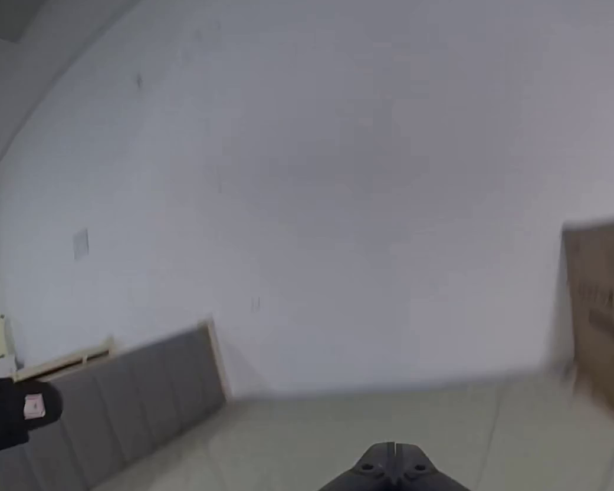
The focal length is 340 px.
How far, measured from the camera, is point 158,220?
1691 millimetres

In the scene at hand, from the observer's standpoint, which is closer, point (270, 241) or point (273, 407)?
point (273, 407)

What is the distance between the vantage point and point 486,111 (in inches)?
42.19

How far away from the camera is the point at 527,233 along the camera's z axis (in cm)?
101.3

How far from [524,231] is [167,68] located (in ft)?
6.506

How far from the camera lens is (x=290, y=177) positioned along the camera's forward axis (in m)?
1.383

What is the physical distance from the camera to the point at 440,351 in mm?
1130

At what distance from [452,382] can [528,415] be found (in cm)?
40.2

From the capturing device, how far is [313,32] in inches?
53.31

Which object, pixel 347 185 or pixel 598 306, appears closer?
pixel 598 306

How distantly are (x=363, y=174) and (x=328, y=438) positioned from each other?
930 mm

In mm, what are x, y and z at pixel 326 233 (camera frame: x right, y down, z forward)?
(75, -46, 1318)

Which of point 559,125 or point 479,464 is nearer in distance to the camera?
point 479,464

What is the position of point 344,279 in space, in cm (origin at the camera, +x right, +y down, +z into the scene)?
(14.2, 12.9, 128.9)

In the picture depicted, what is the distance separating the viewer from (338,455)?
75.0 centimetres

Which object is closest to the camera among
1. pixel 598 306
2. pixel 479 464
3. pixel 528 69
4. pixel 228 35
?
pixel 479 464

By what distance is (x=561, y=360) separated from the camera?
937mm

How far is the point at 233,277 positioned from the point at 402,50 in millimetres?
1185

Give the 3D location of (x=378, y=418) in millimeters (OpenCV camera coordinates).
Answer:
(205, 530, 915)

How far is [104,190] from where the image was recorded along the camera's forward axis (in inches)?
75.09

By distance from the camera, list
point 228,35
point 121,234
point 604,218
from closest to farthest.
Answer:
point 604,218 < point 228,35 < point 121,234

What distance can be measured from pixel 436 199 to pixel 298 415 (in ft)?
3.027

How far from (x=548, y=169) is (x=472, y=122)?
32.8 cm
